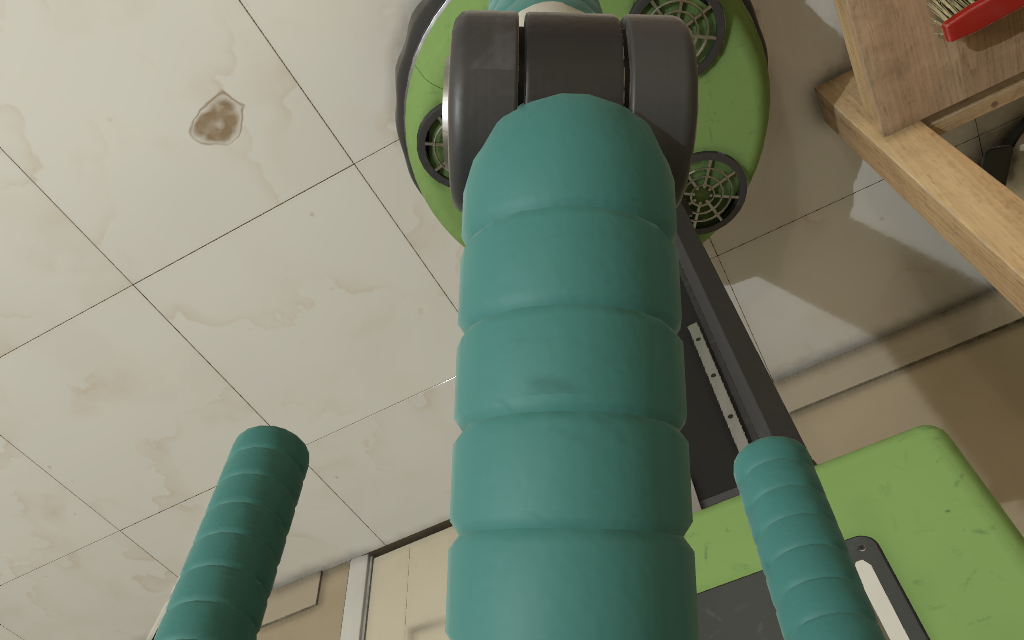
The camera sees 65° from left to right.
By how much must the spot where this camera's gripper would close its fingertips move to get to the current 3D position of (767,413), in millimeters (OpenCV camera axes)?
(228, 79, 599)

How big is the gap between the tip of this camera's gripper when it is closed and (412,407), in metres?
1.63

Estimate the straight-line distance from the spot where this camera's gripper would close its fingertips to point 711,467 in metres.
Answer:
0.62

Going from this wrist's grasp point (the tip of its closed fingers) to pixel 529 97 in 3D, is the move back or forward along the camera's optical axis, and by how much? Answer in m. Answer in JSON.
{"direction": "back", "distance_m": 0.080}

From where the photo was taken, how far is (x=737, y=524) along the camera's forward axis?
0.43m

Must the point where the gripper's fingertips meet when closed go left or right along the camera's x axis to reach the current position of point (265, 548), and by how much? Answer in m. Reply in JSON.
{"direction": "left", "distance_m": 0.041}

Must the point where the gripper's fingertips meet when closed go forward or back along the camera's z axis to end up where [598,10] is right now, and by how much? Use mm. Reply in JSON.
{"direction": "back", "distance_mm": 45}

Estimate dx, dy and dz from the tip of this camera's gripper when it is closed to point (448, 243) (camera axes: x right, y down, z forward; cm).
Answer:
(-12.2, -14.9, 138.6)

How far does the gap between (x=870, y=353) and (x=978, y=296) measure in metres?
0.24

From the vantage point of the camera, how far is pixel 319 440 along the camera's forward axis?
177.8 centimetres

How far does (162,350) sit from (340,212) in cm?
48.9

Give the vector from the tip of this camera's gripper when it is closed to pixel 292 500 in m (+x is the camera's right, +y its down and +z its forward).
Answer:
(-0.040, 0.025, 0.007)

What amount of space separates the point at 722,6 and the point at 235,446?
1.08 meters

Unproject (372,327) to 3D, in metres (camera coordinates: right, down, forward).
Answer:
(-0.279, 0.015, 1.615)

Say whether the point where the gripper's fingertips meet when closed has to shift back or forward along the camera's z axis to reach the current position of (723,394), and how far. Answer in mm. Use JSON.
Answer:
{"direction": "forward", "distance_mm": 630}

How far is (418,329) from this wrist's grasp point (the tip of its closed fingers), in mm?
1506

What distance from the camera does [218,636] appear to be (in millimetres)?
113

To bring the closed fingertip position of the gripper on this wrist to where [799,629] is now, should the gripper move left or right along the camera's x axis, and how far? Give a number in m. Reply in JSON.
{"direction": "right", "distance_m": 0.040}

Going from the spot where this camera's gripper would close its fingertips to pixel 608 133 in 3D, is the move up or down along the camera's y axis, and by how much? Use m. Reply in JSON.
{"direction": "up", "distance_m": 0.016}

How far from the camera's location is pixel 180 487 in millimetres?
1835
